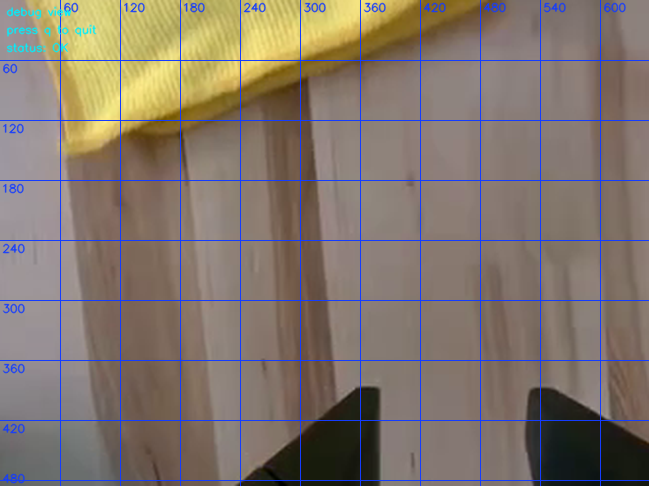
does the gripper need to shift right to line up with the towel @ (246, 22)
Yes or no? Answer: no
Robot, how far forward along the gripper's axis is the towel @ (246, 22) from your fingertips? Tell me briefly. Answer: 12.5 centimeters along the approach axis.
